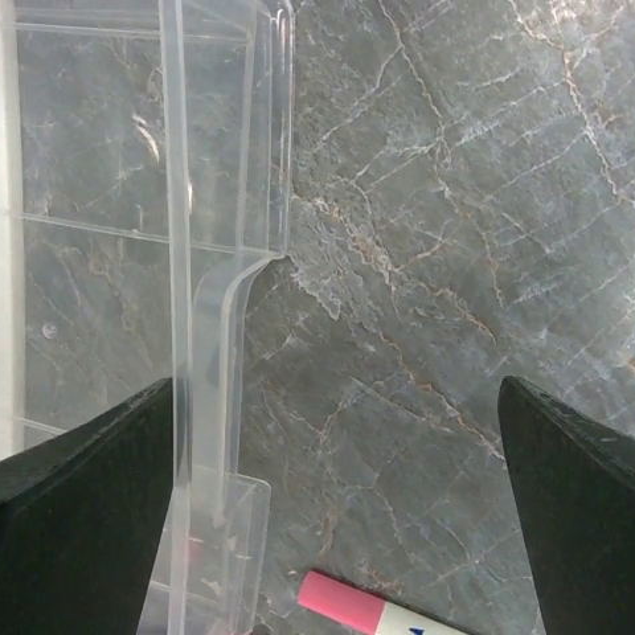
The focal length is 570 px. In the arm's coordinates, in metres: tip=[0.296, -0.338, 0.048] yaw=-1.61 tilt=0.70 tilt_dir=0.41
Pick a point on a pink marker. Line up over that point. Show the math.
Pink marker: at (331, 598)
Where the gripper would land: (382, 349)
Error right in the image: about -0.016 m
Error up in the image: about -0.093 m
Image right, in the arm's axes = (cos(yaw), sin(yaw)) = (cos(-1.61), sin(-1.61)) = (-0.039, -0.999)
Image up, in the arm's axes = (-sin(yaw), cos(yaw)) = (0.999, -0.039)
Move = error right * image right + error up * image up = -0.016 * (-0.039, -0.999) + (-0.093) * (0.999, -0.039) = (-0.092, 0.020) m
Target = tip + move = (0.296, -0.338) + (-0.092, 0.020) = (0.204, -0.318) m
Length of the move = sqrt((-0.092)^2 + 0.020^2) = 0.094 m
Lined up already (within 0.02 m)? 0.094 >= 0.02, so no
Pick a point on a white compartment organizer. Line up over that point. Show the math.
White compartment organizer: at (35, 158)
Where the gripper would land: (382, 349)
Error right in the image: about -0.127 m
Error up in the image: about 0.060 m
Image right, in the arm's axes = (cos(yaw), sin(yaw)) = (cos(-1.61), sin(-1.61)) = (-0.039, -0.999)
Image up, in the arm's axes = (-sin(yaw), cos(yaw)) = (0.999, -0.039)
Move = error right * image right + error up * image up = -0.127 * (-0.039, -0.999) + 0.060 * (0.999, -0.039) = (0.065, 0.125) m
Target = tip + move = (0.296, -0.338) + (0.065, 0.125) = (0.361, -0.213) m
Length of the move = sqrt(0.065^2 + 0.125^2) = 0.141 m
Lined up already (within 0.02 m)? 0.141 >= 0.02, so no
